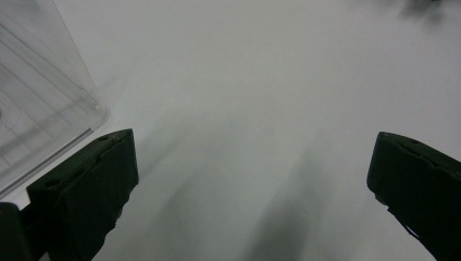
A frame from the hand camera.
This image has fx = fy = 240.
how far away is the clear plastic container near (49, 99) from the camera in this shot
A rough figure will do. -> Measured from the camera, the clear plastic container near (49, 99) is 14 cm away.
